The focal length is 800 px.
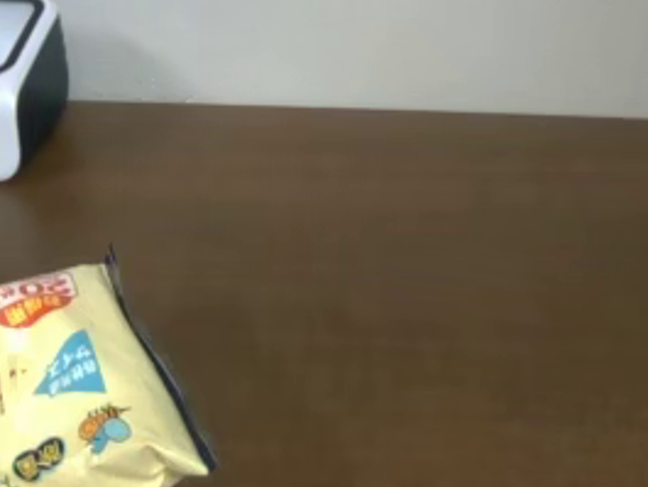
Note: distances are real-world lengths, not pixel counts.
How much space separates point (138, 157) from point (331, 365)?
24.9 cm

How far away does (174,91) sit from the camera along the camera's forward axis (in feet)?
2.053

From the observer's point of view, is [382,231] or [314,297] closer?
[314,297]

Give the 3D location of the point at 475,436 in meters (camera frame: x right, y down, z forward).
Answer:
(0.063, 0.080, 0.330)

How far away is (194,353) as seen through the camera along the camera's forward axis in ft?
1.233

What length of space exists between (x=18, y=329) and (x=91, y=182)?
0.219 meters

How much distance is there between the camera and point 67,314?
1.047 ft

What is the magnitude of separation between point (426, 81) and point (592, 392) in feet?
1.065

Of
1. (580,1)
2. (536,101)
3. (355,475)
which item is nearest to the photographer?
(355,475)

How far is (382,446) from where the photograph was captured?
327mm

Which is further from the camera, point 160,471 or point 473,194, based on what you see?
point 473,194

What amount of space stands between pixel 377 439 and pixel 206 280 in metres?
0.142

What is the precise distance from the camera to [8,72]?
50.6 cm

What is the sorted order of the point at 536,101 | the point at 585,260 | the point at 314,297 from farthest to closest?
the point at 536,101
the point at 585,260
the point at 314,297

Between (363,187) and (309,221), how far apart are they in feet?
0.181

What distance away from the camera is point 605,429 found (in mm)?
332

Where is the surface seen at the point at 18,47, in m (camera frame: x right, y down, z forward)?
(-0.196, -0.127, 0.521)

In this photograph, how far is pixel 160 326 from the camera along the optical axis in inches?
15.50

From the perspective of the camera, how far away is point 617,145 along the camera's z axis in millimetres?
574

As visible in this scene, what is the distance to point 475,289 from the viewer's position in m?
0.419

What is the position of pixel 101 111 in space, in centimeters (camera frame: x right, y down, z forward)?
(-16.9, -10.2, 61.6)

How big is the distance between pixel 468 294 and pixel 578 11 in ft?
0.918

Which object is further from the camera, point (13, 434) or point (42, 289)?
point (42, 289)
